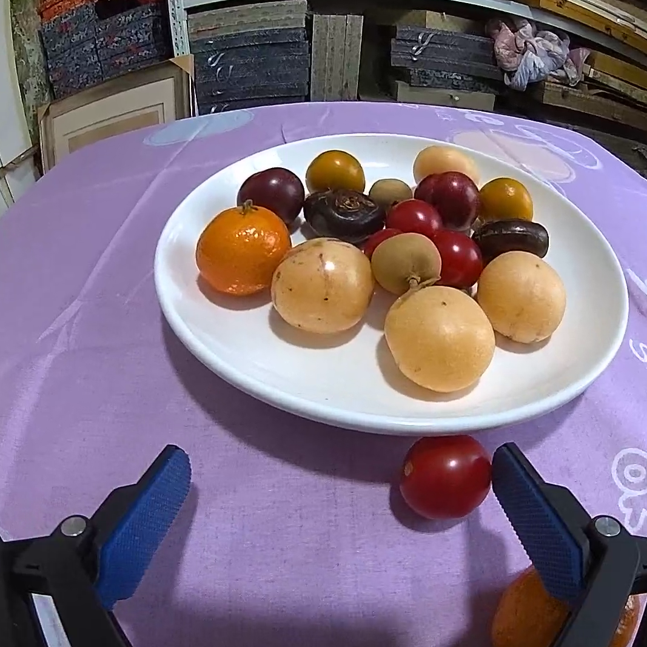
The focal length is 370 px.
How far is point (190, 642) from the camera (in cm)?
8.8
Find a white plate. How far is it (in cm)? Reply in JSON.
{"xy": [344, 382], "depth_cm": 14.9}
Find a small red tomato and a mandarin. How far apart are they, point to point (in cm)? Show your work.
Small red tomato: pixel (445, 478), depth ≈ 10.7 cm
Mandarin: pixel (242, 245), depth ≈ 15.9 cm
Offset in the image plane ≈ 11.4 cm
Depth offset = 15.9 − 10.7 = 5.2 cm
Total distance = √(offset in the image plane² + depth offset²) = √(11.4² + 5.2²) = 12.5 cm
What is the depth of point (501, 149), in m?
0.38
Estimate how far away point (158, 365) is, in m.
0.17
